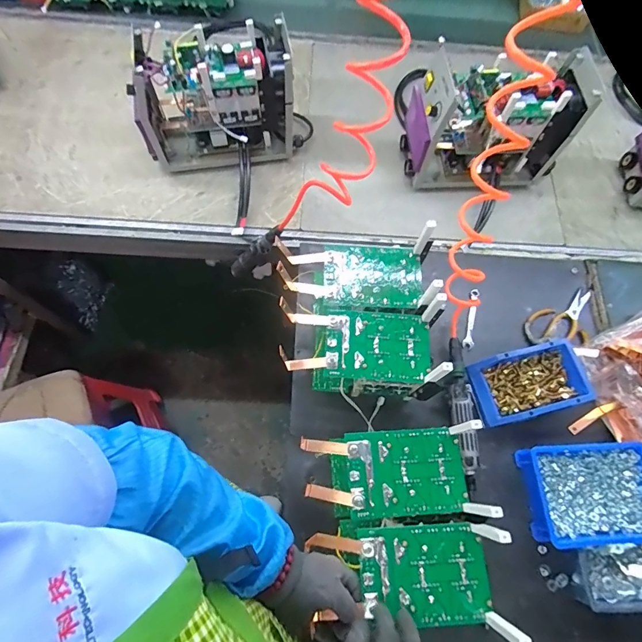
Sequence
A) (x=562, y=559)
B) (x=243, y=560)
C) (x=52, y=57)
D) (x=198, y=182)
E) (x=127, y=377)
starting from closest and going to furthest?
1. (x=243, y=560)
2. (x=562, y=559)
3. (x=198, y=182)
4. (x=52, y=57)
5. (x=127, y=377)

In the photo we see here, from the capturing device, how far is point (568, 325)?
0.773m

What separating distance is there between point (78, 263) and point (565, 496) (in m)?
1.550

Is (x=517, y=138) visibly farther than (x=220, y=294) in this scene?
No

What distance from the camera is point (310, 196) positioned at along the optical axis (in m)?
0.841

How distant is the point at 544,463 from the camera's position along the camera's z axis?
2.096 feet

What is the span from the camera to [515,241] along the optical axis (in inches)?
33.81

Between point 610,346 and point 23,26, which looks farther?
point 23,26

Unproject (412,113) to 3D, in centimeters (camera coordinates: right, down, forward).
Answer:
(19.7, -44.7, 83.6)

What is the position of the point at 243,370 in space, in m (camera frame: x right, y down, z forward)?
(-0.288, 0.183, 1.449)

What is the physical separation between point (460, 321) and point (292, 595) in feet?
1.742

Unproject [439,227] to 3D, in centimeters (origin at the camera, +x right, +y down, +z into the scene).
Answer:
(26.3, -20.7, 86.0)

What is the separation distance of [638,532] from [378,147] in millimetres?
890

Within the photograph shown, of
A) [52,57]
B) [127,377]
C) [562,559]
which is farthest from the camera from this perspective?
[127,377]

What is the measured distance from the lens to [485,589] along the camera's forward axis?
0.496 metres

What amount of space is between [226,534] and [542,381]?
57.9cm

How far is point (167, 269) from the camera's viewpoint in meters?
1.522

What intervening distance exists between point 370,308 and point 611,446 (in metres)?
0.456

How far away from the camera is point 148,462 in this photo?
0.342m

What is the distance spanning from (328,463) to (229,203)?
1.908 ft

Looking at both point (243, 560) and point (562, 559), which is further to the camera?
point (562, 559)

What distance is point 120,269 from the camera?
4.877 feet

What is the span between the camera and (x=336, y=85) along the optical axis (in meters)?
0.990
